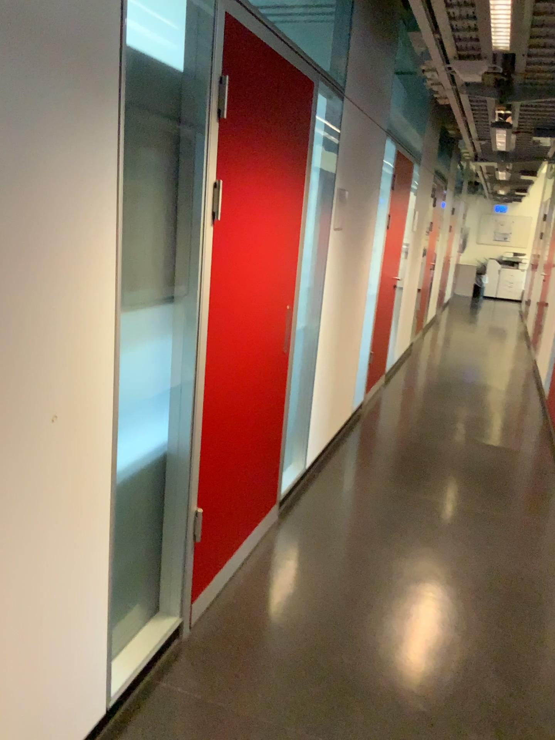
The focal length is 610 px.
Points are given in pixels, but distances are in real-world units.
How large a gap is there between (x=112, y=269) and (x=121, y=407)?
0.40 m

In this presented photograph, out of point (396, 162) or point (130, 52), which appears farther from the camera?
point (396, 162)

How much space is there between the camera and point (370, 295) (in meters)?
4.72

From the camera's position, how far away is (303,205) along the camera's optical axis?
288 cm

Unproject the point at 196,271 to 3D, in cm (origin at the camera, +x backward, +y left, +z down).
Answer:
(-194, 25, -28)

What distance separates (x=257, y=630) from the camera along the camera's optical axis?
2.33 meters

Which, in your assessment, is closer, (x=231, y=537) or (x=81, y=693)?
(x=81, y=693)

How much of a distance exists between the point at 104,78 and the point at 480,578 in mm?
2543

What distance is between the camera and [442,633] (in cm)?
240

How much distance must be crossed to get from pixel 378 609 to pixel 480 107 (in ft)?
10.8

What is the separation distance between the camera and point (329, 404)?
4.02 m

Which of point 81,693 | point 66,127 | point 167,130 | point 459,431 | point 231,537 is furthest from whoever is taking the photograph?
point 459,431

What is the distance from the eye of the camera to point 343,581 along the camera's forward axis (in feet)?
8.82

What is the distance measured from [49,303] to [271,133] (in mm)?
1395

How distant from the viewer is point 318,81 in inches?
107

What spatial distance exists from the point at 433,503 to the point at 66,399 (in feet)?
8.73

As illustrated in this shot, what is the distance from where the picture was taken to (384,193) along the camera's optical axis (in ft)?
15.2

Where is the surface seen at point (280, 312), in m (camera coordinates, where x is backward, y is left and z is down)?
(-2.79, -0.02, -0.23)

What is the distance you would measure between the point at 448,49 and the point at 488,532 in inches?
93.6

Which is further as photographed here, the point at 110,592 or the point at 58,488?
the point at 110,592

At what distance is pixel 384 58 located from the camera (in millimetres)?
4000

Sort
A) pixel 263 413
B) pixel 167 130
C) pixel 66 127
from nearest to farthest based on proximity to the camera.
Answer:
1. pixel 66 127
2. pixel 167 130
3. pixel 263 413

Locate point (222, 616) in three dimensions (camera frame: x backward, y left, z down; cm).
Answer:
(-239, 21, 99)
